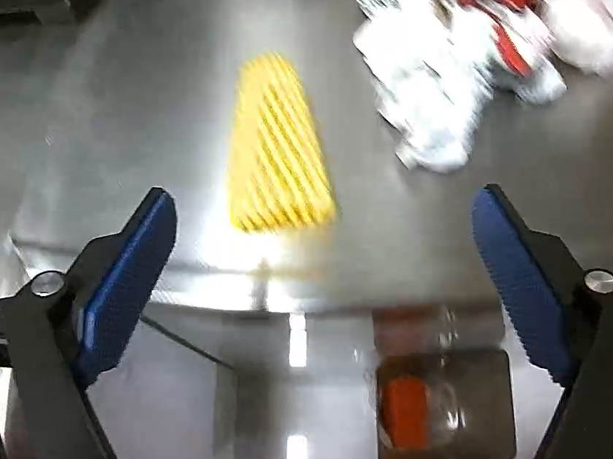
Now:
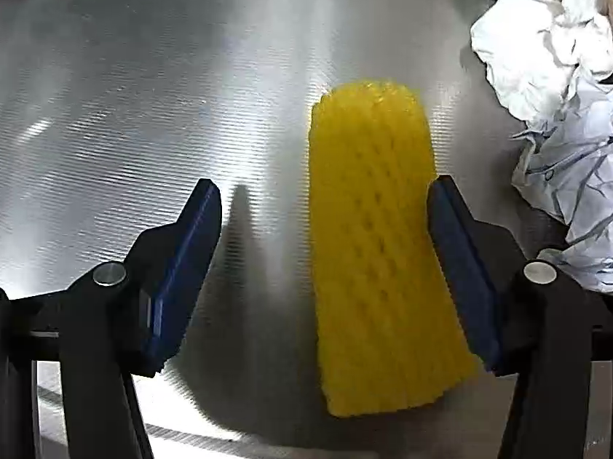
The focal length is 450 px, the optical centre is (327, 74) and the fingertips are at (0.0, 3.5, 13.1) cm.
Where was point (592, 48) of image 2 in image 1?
[429, 36]
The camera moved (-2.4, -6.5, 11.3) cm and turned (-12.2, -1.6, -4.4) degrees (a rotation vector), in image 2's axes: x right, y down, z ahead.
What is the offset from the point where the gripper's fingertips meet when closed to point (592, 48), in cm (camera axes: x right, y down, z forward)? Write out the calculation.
In image 1: (429, 36)
Lens distortion: too large to triangulate
Estimated depth ≈ 14.5 cm
Right of the camera ≈ 9.8 cm
Down from the camera ≈ -1.0 cm
From the fingertips = (right, down, depth) - fingertips = (9.8, -1.0, 14.5) - (0.0, 3.5, 13.1) = (9.8, -4.5, 1.4) cm
Would the fingertips close on that exact spot? no
